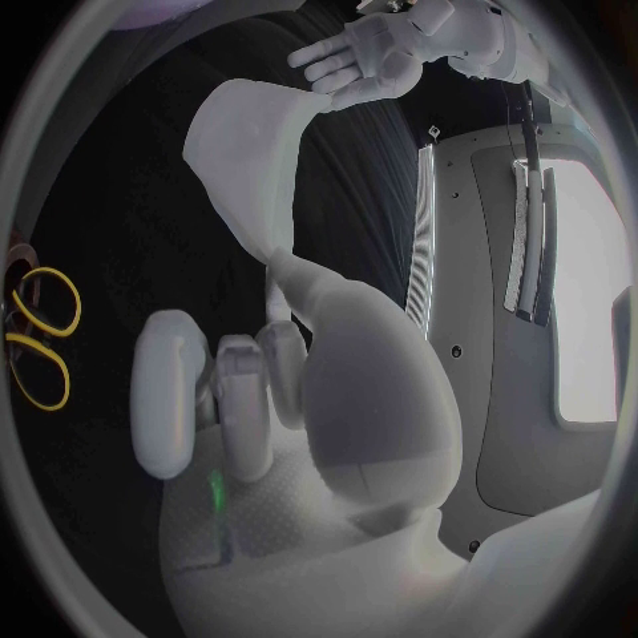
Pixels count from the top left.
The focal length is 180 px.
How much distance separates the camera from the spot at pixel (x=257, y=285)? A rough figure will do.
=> The spot at pixel (x=257, y=285) sits about 57cm away.
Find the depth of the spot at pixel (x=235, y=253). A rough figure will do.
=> Estimated at 52cm.
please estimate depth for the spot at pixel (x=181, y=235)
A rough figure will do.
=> Somewhere near 40cm.
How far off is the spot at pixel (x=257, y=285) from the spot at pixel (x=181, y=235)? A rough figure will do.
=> About 27cm apart.
